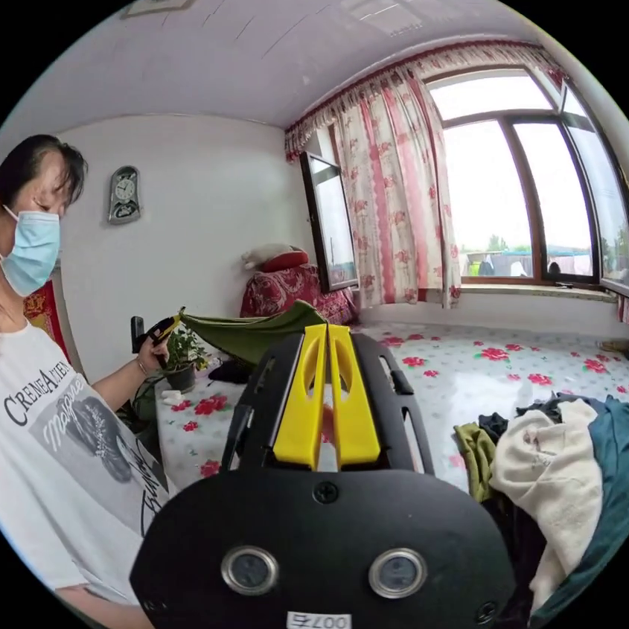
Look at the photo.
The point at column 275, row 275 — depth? 1.72 meters
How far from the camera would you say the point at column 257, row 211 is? 1.96 meters
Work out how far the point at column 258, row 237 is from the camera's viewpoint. 1.99 meters
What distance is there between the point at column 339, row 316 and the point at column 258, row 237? 1.13 meters
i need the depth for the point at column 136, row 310 1.35 meters
